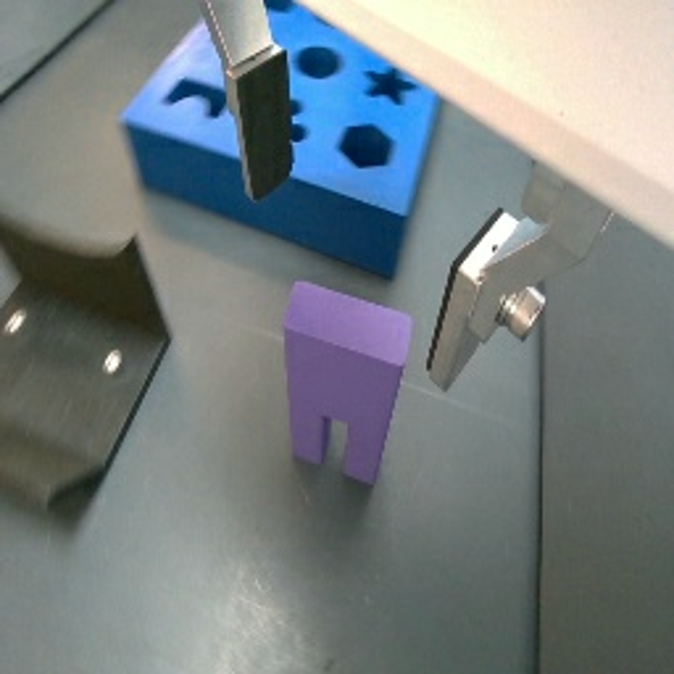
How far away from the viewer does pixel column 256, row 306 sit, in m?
0.301 m.
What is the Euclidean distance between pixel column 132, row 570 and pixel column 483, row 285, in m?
0.212 m.
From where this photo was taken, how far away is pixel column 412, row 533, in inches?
9.2 in.
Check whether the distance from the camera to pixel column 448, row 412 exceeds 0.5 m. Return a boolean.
False
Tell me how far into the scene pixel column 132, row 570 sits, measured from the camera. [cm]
22.0 cm.
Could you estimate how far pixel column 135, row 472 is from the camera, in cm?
24.3 cm.
